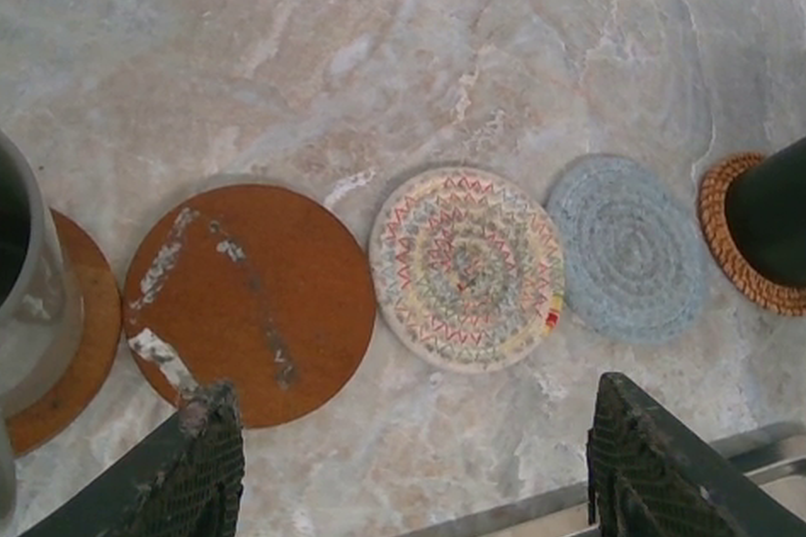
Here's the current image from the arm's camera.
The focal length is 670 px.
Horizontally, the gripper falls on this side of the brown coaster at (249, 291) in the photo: right
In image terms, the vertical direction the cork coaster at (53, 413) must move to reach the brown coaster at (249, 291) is up.
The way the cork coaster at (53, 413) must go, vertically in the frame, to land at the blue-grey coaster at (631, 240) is up.
